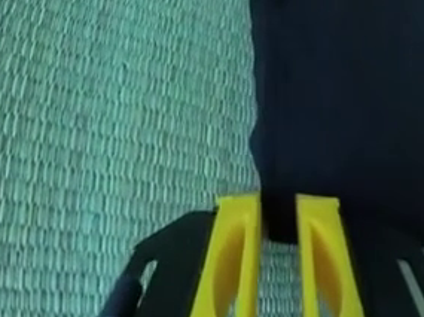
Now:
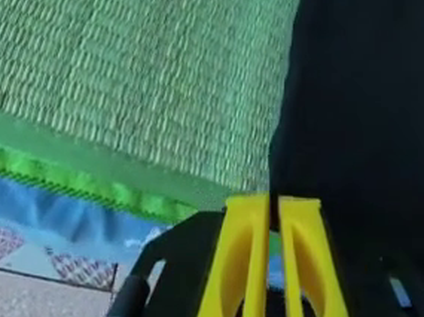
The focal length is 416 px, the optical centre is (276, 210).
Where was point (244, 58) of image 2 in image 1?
[105, 158]
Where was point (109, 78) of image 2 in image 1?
out of view
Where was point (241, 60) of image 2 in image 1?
[101, 162]
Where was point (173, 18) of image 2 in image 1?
out of view
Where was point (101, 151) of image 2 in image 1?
out of view
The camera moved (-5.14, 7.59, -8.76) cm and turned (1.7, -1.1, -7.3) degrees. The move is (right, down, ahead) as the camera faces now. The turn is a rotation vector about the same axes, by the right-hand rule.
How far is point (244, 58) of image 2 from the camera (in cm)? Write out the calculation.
Match in image 1: (105, 158)
Lens distortion: too large to triangulate
Estimated depth ≈ 27.6 cm
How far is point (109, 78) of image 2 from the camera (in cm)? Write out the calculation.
Match in image 1: out of view, so can't triangulate
Estimated depth ≈ 21.4 cm
